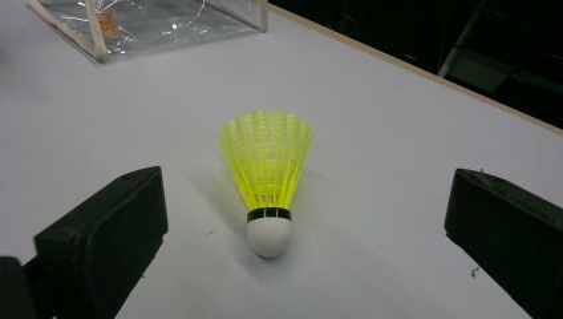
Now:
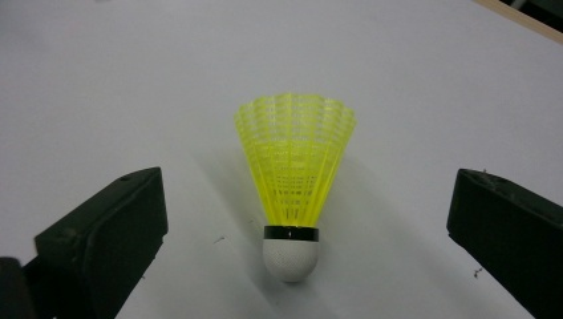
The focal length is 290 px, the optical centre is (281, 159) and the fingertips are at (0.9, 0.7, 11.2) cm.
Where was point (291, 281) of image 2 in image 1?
[272, 255]
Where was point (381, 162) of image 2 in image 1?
[339, 174]
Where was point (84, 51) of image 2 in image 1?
[83, 100]
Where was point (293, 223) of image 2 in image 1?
[270, 205]
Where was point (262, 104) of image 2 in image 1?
[241, 119]
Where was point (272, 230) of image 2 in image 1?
[254, 214]
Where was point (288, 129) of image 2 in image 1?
[262, 135]
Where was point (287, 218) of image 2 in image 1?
[265, 202]
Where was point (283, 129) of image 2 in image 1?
[258, 136]
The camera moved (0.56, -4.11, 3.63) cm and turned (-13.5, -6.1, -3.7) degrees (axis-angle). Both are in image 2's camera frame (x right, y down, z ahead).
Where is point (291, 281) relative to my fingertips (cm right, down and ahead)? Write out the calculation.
Same point in image 1: (272, 255)
Lens distortion: small
With the camera's turn undone = (272, 255) rotated by (13.5, 6.1, 3.7) degrees = (299, 184)
Parallax in y = 184 − 281 = -97 px
Pixels from centre = 184 − 159 = 25 px
Depth = (focal length × move down − pixels from centre × move ahead) ÷ parallax = (290 × (-4.11) − 25 × 3.63) ÷ (-97) = (-1191.9 − 90.75) ÷ (-97) = -1282.65 ÷ (-97) = 13.2 cm
Right of the camera = (x − centre x) × depth ÷ focal length = (291 − 281) × 13.2 ÷ 290 = 0.5 cm
Down from the camera = (y − centre y) × depth ÷ focal length = (281 − 159) × 13.2 ÷ 290 = 5.6 cm
From the fingertips = (right, down, depth) − fingertips = (0.5, 5.6, 13.2) − (0.9, 0.7, 11.2) = (-0.4, 4.9, 2.0) cm
Between the fingers? no
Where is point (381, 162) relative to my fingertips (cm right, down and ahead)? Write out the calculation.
Same point in image 1: (339, 174)
Lens distortion: small
With the camera's turn undone = (339, 174) rotated by (13.5, 6.1, 3.7) degrees = (374, 109)
Parallax in y = 109 − 162 = -53 px
Pixels from centre = 109 − 159 = -50 px
Depth = (focal length × move down − pixels from centre × move ahead) ÷ parallax = (290 × (-4.11) − (-50) × 3.63) ÷ (-53) = (-1191.9 − (-181.5)) ÷ (-53) = -1010.4 ÷ (-53) = 19.1 cm
Right of the camera = (x − centre x) × depth ÷ focal length = (381 − 281) × 19.1 ÷ 290 = 6.6 cm
Down from the camera = (y − centre y) × depth ÷ focal length = (162 − 159) × 19.1 ÷ 290 = 0.2 cm
From the fingertips = (right, down, depth) − fingertips = (6.6, 0.2, 19.1) − (0.9, 0.7, 11.2) = (5.7, -0.5, 7.9) cm
Between the fingers? no
